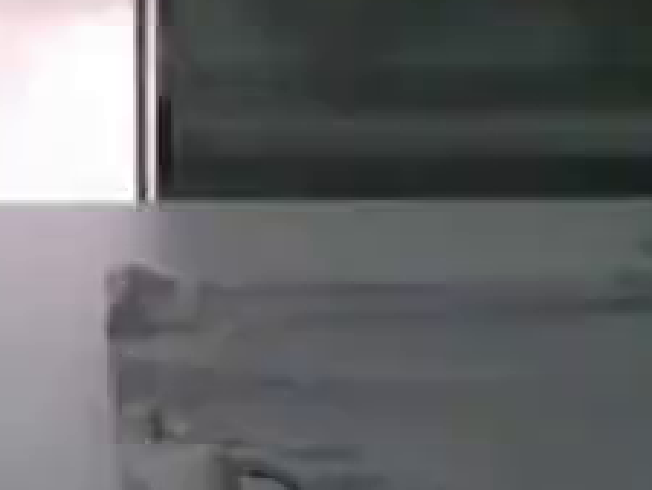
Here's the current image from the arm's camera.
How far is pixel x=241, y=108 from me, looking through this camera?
Around 129.2 centimeters
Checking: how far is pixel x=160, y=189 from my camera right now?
Around 111.0 centimeters
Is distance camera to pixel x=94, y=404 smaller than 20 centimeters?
Nope
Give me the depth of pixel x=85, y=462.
Around 34.1 centimeters
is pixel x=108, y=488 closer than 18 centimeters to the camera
Nope
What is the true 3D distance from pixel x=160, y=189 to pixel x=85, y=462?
Around 78.9 centimeters
